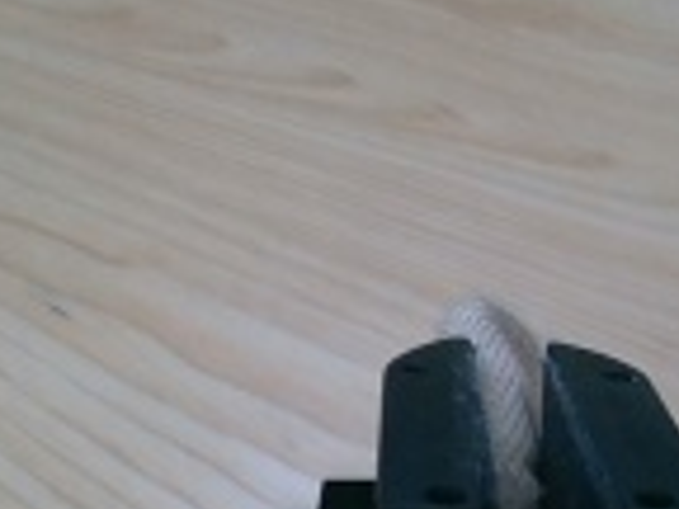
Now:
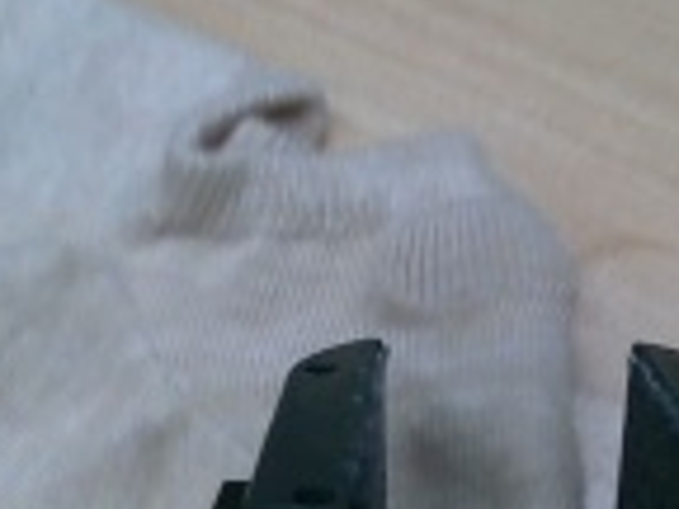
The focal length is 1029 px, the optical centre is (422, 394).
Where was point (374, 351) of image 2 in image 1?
on the gripper
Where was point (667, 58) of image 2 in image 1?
[623, 353]
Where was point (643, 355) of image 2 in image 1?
on the gripper
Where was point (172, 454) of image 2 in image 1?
out of view
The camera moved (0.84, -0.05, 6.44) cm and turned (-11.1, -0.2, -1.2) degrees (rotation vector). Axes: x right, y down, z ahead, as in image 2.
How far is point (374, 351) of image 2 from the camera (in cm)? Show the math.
Match in image 1: it moves with the camera, so can't triangulate
Depth ≈ 9.1 cm
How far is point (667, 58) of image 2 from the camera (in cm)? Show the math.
Match in image 1: (623, 353)
Lens distortion: small
With the camera's turn undone = (623, 353) rotated by (11.1, 0.2, 1.2) degrees = (635, 154)
Disparity in y = 154 - 58 = 96 px
Pixels from centre = 154 - 394 = -240 px
Depth = (focal length · move down - pixels from centre · move ahead) / disparity = (1029 · (-0.05) - (-240) · 6.44) / 96 = (-51.45 - (-1545.6)) / 96 = 1494.15 / 96 = 15.6 cm
